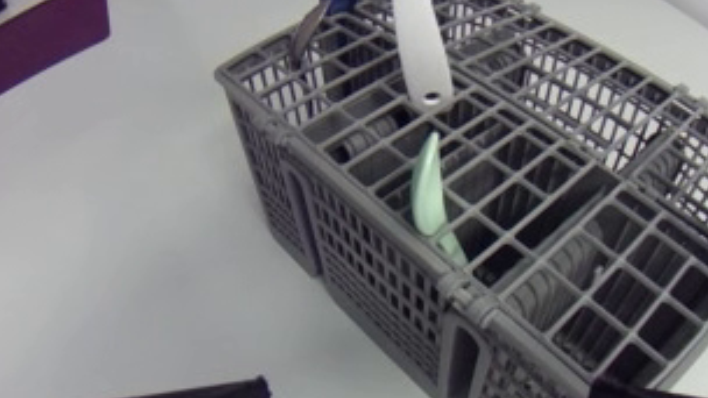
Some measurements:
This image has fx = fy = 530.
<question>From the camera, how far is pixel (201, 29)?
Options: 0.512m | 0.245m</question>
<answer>0.512m</answer>
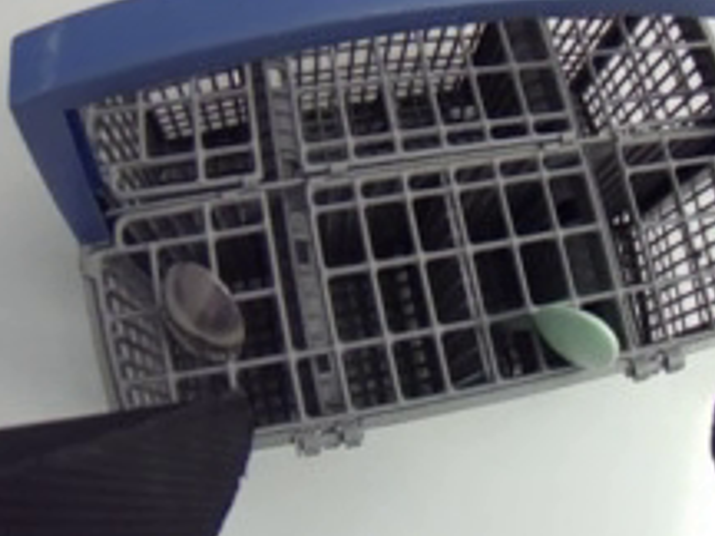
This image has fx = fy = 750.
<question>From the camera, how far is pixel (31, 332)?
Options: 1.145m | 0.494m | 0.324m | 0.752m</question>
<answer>0.324m</answer>
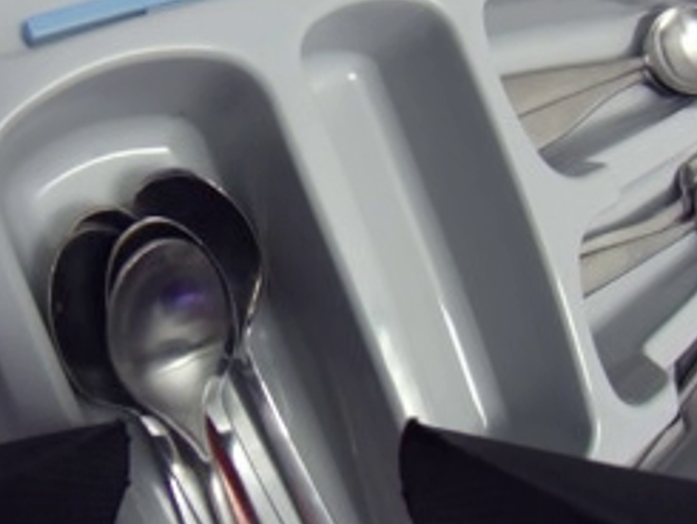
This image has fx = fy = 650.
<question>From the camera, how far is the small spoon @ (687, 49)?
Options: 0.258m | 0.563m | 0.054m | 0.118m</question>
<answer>0.258m</answer>
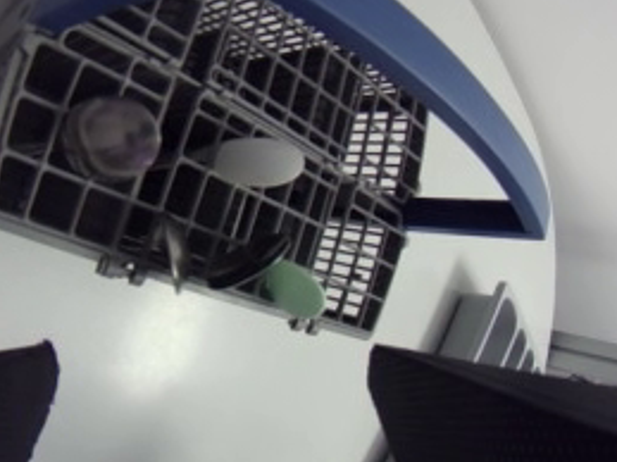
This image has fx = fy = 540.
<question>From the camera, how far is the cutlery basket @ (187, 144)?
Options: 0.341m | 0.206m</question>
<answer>0.206m</answer>
